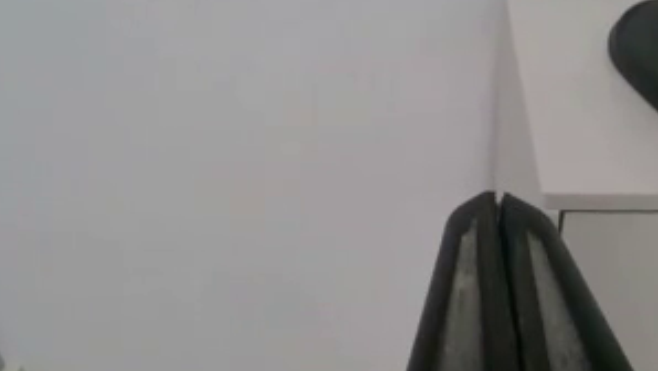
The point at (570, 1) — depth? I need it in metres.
I'd estimate 0.460 m.
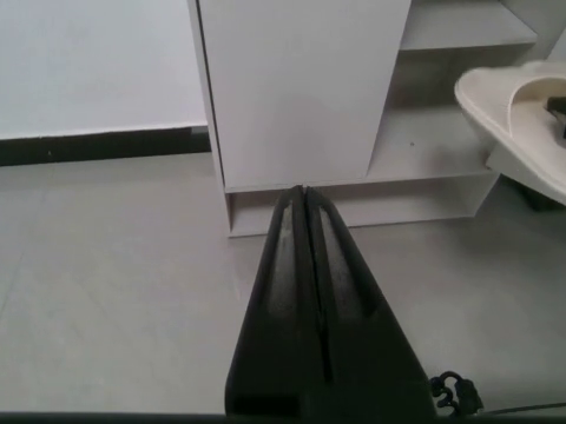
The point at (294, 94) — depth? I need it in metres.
I'd estimate 0.465 m.
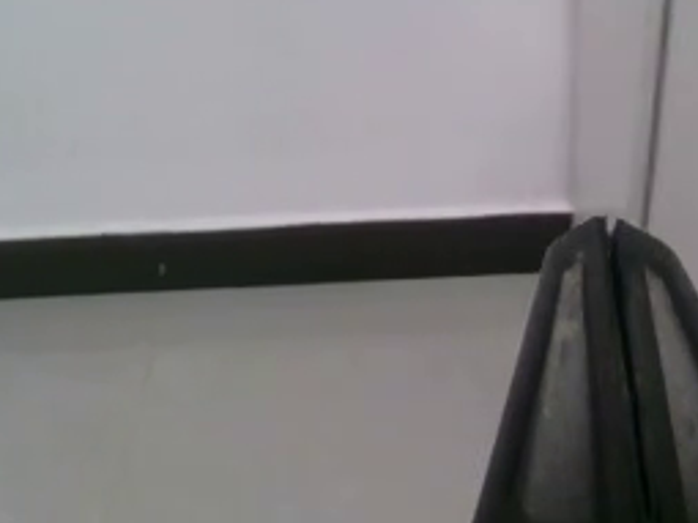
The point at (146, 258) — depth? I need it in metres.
I'd estimate 0.788 m.
